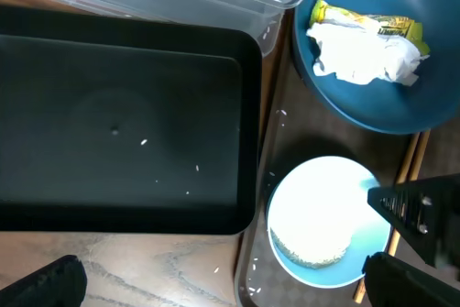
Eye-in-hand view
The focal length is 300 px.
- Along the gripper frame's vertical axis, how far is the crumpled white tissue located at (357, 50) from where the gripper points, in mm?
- Up 45 mm.
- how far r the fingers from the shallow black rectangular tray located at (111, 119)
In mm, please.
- Approx. 239 mm.
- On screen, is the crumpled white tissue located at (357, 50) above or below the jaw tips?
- Above.
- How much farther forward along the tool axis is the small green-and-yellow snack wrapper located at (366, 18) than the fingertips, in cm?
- Approx. 27.4 cm.
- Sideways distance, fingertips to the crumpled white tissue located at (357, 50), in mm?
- Right 134 mm.
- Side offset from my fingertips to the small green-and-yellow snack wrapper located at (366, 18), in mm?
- Right 151 mm.
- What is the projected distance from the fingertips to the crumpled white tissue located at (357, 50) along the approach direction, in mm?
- Approx. 242 mm.
